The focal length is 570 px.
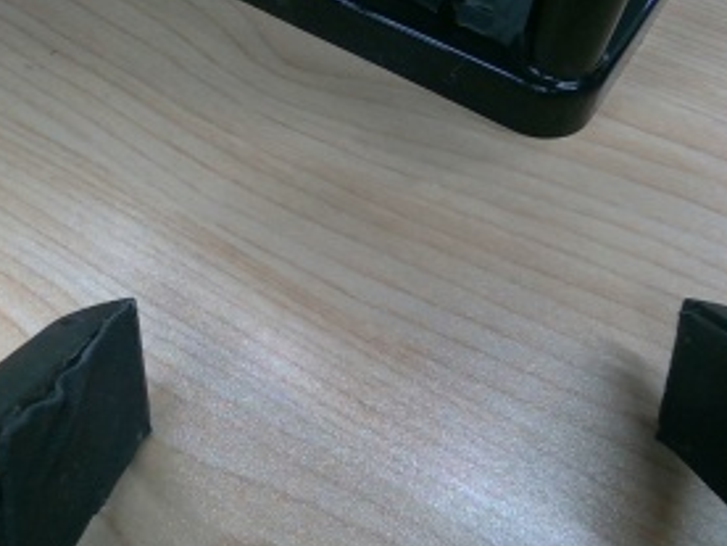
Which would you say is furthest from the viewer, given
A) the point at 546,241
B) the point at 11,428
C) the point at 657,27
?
the point at 657,27

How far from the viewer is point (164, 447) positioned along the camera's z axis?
0.094 metres

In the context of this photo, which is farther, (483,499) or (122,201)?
(122,201)

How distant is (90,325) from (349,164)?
0.223ft

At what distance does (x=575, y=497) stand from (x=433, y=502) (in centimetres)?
2.3

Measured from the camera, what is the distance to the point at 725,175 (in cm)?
12.3

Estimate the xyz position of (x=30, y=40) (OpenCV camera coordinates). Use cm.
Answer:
(-8.3, -5.8, 14.2)

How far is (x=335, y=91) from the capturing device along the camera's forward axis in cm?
13.4

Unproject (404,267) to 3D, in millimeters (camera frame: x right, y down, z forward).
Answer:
(8, -1, 111)

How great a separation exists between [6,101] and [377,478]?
120mm

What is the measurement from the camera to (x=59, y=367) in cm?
6.2

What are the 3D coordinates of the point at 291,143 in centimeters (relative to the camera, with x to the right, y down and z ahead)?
(-1.6, -2.8, 12.6)

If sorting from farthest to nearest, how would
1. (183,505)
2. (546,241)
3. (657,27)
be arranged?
(657,27)
(546,241)
(183,505)

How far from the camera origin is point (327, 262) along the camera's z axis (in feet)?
0.367

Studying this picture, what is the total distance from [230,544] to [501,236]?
0.244 feet

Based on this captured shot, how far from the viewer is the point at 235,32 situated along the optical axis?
14.4cm

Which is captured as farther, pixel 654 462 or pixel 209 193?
pixel 209 193

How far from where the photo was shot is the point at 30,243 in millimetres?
113

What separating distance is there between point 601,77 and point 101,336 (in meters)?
0.108

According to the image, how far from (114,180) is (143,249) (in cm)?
2.0

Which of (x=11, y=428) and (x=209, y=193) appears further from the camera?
(x=209, y=193)

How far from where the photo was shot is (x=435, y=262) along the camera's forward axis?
0.368ft

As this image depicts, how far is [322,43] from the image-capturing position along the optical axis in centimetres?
14.2
